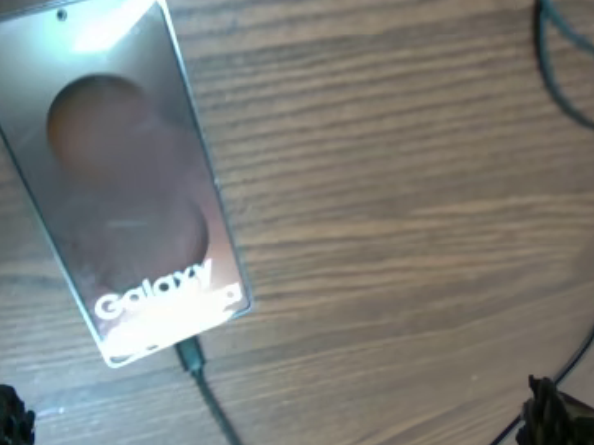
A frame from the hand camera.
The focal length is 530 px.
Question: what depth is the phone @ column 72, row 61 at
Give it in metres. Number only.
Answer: 0.207

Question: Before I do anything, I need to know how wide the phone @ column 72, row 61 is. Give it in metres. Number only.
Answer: 0.076

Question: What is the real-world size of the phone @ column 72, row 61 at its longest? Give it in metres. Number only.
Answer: 0.161

